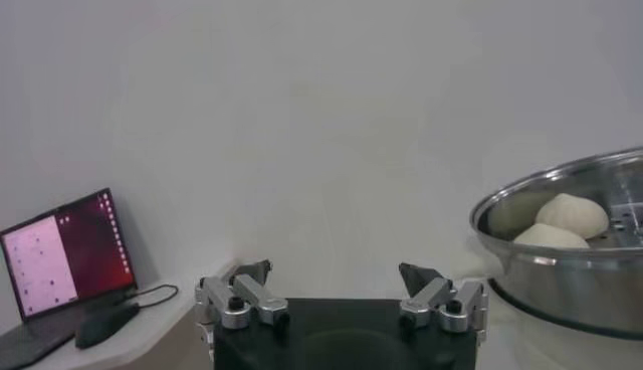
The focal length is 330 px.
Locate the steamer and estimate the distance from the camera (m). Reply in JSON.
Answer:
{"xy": [563, 276], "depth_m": 0.274}

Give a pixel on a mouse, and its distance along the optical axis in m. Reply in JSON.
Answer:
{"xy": [105, 324], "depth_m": 0.539}

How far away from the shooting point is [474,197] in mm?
674

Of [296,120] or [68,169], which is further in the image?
[68,169]

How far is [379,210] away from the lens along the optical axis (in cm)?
71.1

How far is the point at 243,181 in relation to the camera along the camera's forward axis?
0.75 m

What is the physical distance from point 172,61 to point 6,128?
0.49 m

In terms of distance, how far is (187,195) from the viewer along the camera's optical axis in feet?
2.56

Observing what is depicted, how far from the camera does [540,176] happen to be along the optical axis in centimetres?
46.0

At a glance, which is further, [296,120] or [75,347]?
[296,120]

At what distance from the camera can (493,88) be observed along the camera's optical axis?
0.64m

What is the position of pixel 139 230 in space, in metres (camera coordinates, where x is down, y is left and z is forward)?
(0.109, 0.455, 0.813)

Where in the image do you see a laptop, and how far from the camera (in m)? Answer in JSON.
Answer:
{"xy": [64, 261], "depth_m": 0.827}

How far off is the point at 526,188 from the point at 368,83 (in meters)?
0.36

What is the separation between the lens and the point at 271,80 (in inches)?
27.83

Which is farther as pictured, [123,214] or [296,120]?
[123,214]

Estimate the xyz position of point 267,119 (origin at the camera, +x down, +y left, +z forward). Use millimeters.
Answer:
(-146, 121, 721)

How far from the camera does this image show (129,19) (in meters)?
0.74

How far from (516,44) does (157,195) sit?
32.87 inches

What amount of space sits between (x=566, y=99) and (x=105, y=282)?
1.08 metres
